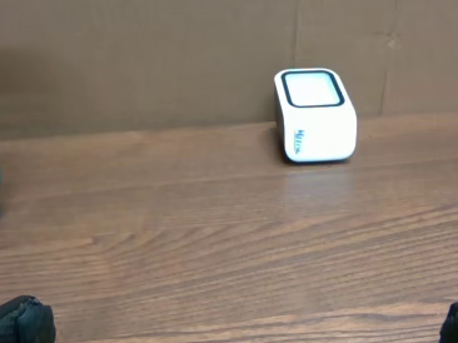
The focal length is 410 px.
tool tip to the scanner near (x=315, y=115) along axis:
15.7 inches
the scanner near (x=315, y=115) lateral offset from jaws:
3.4 inches right
